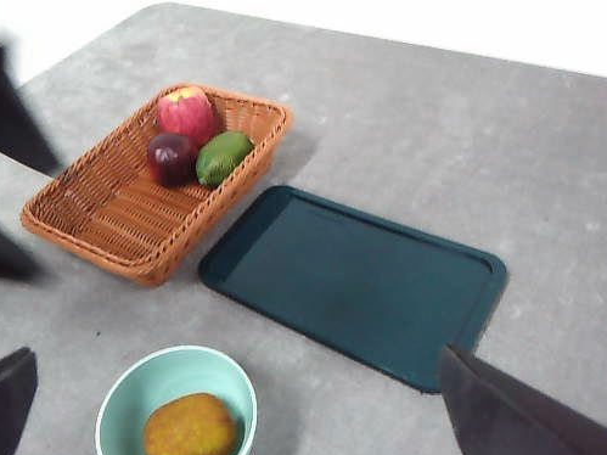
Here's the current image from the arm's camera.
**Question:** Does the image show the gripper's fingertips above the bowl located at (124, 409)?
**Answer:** Yes

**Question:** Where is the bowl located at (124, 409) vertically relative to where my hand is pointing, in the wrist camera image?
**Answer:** 22cm down

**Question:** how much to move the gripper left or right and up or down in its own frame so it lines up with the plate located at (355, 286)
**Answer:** 11cm right / 17cm down

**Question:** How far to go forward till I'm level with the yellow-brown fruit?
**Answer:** 22cm

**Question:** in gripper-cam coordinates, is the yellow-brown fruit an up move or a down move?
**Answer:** Down

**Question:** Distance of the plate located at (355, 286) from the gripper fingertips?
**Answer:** 42cm

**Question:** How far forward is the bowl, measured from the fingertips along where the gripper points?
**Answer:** 25cm

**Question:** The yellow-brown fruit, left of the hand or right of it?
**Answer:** Left

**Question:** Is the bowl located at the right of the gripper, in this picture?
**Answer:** No

